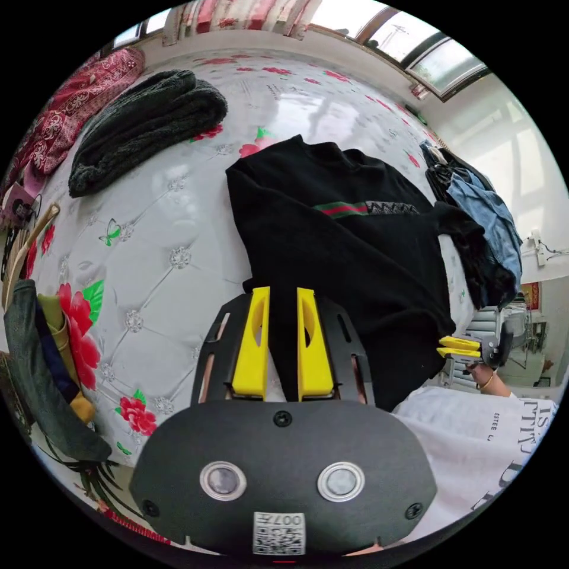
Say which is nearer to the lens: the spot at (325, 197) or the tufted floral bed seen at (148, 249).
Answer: The tufted floral bed seen at (148, 249)
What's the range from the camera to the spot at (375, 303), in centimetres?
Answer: 40.4cm
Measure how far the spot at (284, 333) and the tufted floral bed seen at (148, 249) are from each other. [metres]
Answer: 0.369m
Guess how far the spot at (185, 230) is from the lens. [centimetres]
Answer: 32.9cm
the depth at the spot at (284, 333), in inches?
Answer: 13.5in
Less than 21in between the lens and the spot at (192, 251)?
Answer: Yes
